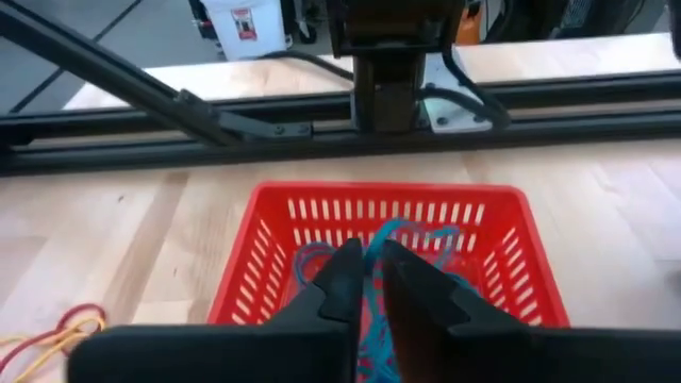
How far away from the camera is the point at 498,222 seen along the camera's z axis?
0.196 m

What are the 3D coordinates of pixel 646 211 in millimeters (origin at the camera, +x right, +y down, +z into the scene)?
(214, 13, 240)

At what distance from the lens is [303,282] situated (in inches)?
8.48

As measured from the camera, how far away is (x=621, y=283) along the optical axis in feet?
0.676

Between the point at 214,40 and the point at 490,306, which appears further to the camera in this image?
the point at 214,40

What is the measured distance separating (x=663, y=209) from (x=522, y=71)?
190mm

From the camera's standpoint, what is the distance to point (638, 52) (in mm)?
373

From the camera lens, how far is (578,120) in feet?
0.926

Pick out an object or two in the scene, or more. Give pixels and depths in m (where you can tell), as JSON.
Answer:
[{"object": "red basket", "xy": [371, 217], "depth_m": 0.214}, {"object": "blue rubber band", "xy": [376, 244]}]

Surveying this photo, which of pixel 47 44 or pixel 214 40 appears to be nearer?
pixel 47 44

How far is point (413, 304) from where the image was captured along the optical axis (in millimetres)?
74

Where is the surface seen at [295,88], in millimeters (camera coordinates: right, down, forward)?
(-51, -115, 378)

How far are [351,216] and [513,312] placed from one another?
0.100 metres

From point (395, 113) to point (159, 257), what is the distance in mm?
203

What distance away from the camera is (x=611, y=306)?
197 millimetres

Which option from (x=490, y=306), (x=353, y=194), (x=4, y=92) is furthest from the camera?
(x=4, y=92)

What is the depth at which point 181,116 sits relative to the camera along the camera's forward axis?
0.870 feet

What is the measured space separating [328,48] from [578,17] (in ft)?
4.322
